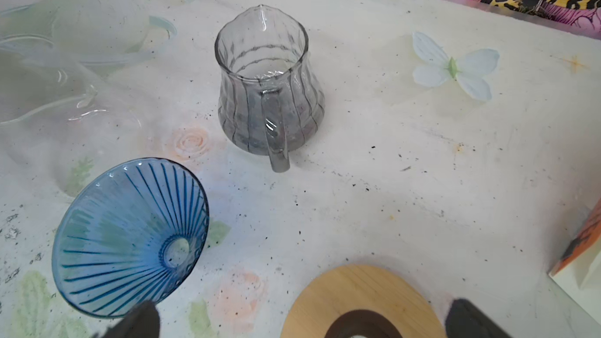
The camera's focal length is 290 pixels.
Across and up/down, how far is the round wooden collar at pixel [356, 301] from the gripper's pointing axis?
Right: 4.1 cm / down: 10.3 cm
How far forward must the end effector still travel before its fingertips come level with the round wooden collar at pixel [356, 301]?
8.3 cm
